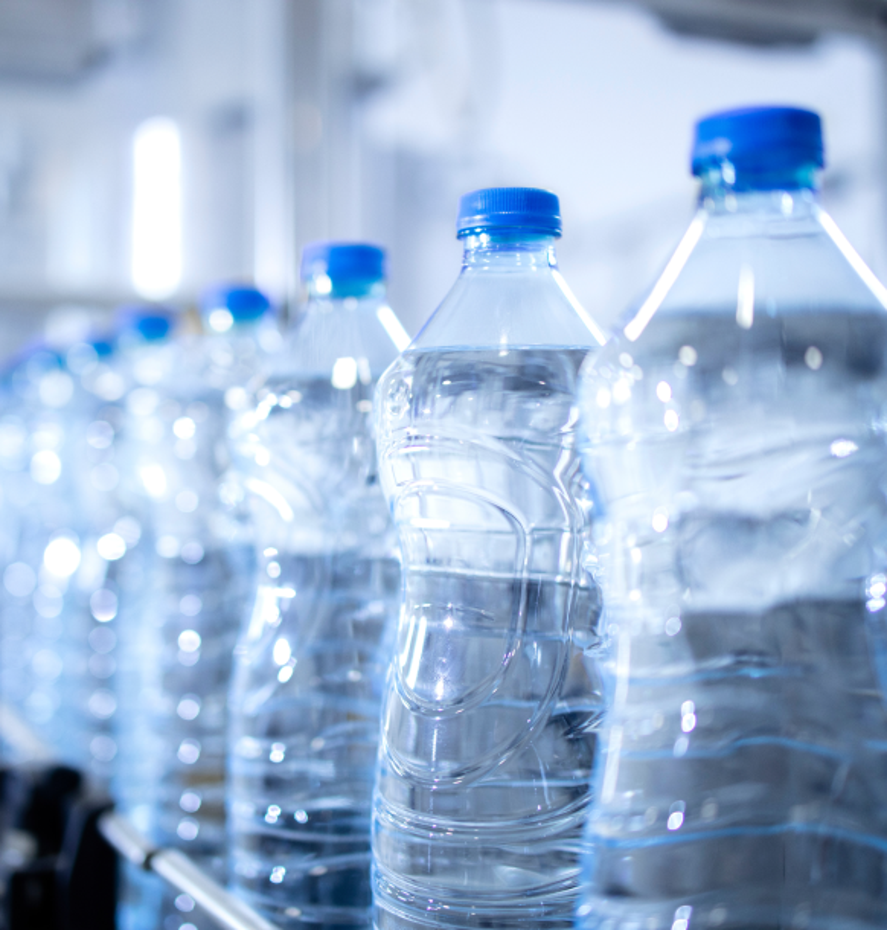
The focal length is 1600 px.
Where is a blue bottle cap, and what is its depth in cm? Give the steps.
Pixel: (759, 139)
Opposite edges: (694, 144), (822, 136)
Apparent size = sqrt((822 - 694)^2 + (144 - 136)^2) = 128 px
Physical size ≈ 3.0 cm
Depth = focal length * physical size / apparent size = 1600 * 3.0 / 128 = 37.5 cm
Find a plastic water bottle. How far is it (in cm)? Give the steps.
Pixel: (314, 602)
Opposite edges: (296, 926), (333, 243)
Apparent size = sqrt((333 - 296)^2 + (926 - 243)^2) = 684 px
Physical size ≈ 23.5 cm
Depth = focal length * physical size / apparent size = 1600 * 23.5 / 684 = 55.0 cm
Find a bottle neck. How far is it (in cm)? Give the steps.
Pixel: (759, 191)
Opposite edges: (700, 189), (817, 191)
Apparent size = sqrt((817 - 700)^2 + (191 - 189)^2) = 117 px
Physical size ≈ 2.8 cm
Depth = focal length * physical size / apparent size = 1600 * 2.8 / 117 = 38.3 cm
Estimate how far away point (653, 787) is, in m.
0.383
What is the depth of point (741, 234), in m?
0.410
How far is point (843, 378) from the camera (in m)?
0.395
